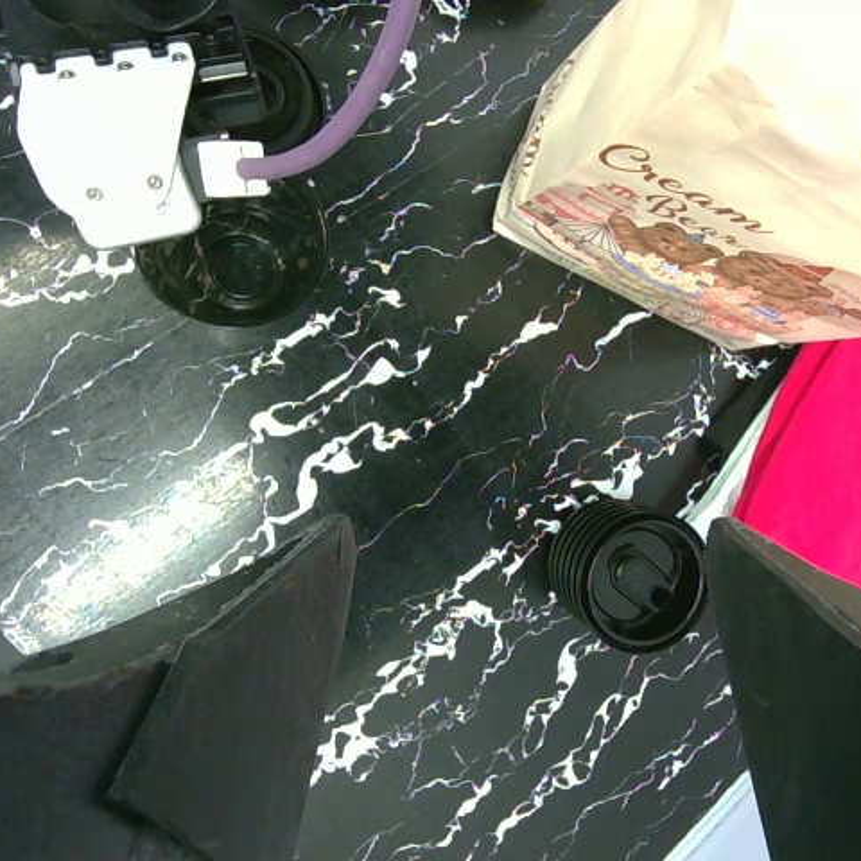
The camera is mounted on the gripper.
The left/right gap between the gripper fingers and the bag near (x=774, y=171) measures 0.094 metres right.
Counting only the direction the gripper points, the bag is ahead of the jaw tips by 0.170 metres.
